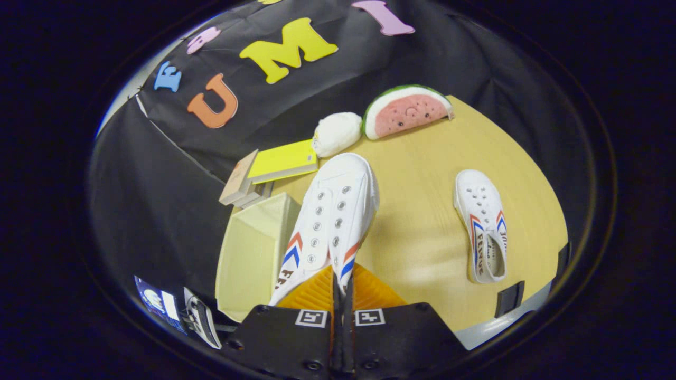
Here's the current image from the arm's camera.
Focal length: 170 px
Depth of the counter near (422, 210) from the viewer? Roughly is fine.
That's 32 cm.
Depth of pixel (295, 178) from the viewer? Roughly is fine.
That's 62 cm.
Depth of pixel (291, 312) from the viewer? Roughly is fine.
That's 6 cm.
Depth of pixel (411, 113) from the viewer? Roughly is fine.
That's 41 cm.
Depth of pixel (333, 85) from the viewer? Roughly is fine.
That's 59 cm.
Depth of pixel (292, 191) from the viewer? Roughly is fine.
That's 58 cm.
Can you tell how much farther the camera is from pixel (316, 83) than from pixel (247, 294)? Roughly is fine.
About 30 cm further away.
